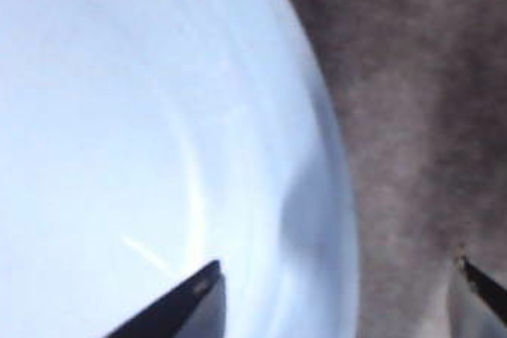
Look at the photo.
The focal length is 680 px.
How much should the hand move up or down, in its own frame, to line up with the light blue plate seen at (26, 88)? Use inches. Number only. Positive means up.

1.1

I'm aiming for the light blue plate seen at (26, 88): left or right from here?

left

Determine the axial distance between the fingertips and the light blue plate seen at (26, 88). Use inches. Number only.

1.5

